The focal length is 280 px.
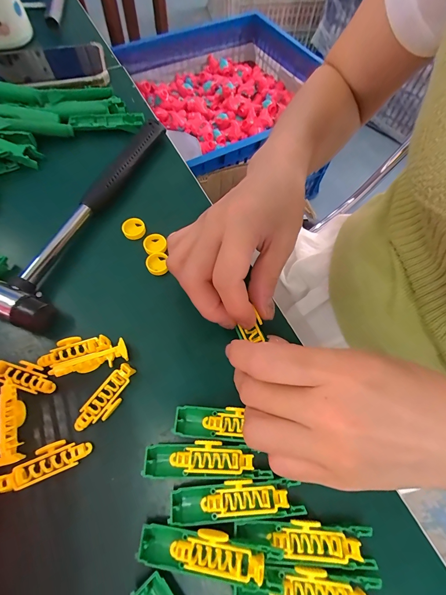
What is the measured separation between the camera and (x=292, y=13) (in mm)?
1547

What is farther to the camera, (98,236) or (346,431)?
(98,236)

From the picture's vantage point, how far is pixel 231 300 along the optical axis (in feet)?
0.575

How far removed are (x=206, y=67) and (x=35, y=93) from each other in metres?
1.094

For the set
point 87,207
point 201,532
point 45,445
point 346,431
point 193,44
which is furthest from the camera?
point 193,44

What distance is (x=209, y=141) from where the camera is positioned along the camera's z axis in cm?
89.3

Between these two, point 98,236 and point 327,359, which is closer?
point 327,359

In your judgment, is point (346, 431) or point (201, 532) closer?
point (346, 431)

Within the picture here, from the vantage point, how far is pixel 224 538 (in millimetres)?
149

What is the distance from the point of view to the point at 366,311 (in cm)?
30.3

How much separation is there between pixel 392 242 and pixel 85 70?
1.649ft

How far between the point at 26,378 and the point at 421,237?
349 mm

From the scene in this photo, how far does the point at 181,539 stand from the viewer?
0.497 feet

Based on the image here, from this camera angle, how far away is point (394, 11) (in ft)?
0.680

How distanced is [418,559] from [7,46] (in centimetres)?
64.5

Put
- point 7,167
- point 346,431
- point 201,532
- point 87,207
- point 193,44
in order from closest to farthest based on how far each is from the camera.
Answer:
point 346,431 < point 201,532 < point 87,207 < point 7,167 < point 193,44

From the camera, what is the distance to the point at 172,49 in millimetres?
1018

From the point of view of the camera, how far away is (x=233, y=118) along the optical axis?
0.986 meters

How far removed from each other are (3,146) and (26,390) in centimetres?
23.4

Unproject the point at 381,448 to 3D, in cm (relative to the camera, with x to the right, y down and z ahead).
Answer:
(7.1, 6.7, 12.5)

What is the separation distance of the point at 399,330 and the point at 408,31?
249 millimetres

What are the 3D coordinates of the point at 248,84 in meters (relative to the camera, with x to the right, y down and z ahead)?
(0.095, -0.799, 1.048)

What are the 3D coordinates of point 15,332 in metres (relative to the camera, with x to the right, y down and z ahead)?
(-0.155, 0.026, 0.209)
